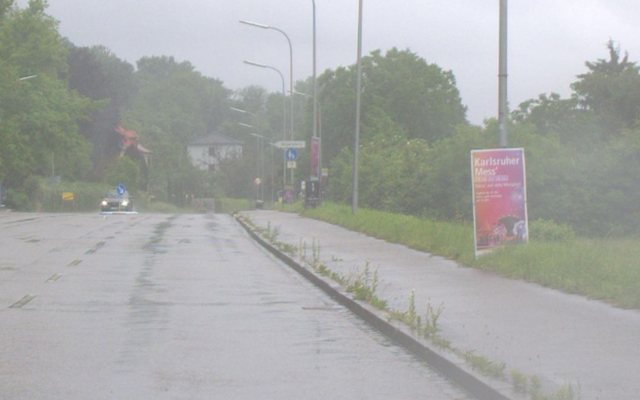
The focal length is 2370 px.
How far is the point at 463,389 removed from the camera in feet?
54.8

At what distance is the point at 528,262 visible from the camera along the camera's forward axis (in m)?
31.5

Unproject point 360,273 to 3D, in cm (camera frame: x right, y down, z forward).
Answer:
(53, 97, 3166)

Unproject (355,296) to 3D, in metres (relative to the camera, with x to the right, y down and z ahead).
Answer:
(0.43, 1.16, 28.68)

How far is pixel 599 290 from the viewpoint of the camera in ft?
84.3

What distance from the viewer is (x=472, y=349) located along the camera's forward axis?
18738 millimetres

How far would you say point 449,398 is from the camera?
16.0 metres

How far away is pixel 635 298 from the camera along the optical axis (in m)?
23.8

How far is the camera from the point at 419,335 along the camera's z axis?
21356 millimetres

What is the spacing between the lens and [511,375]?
16461 mm

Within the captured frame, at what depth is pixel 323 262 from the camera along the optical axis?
35627mm
